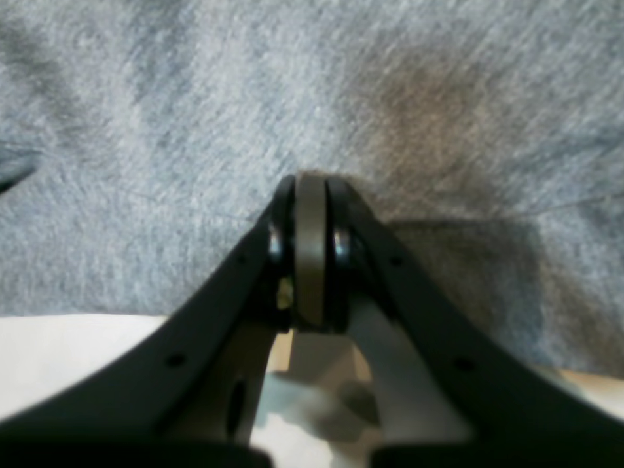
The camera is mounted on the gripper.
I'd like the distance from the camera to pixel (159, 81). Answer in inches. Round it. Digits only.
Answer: 5
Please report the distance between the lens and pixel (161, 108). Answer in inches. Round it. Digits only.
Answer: 5
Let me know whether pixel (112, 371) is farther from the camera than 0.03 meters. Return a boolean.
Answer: true
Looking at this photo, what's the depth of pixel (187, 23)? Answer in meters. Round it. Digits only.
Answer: 0.13
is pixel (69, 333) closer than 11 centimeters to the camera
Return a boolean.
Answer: false
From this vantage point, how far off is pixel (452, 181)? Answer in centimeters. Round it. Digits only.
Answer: 12
